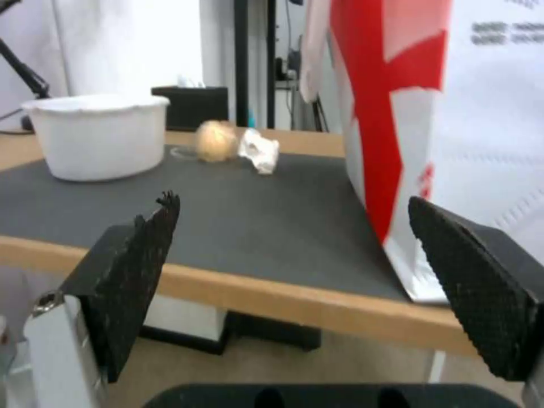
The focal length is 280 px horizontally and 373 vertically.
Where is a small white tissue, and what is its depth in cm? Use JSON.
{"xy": [261, 151], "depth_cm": 50.4}
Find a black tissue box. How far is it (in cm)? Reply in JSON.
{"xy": [193, 105], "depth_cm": 82.5}
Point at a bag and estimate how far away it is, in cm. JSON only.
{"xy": [441, 77], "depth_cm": 19.4}
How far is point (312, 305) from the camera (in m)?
0.240
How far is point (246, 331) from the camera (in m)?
1.304
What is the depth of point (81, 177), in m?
0.446
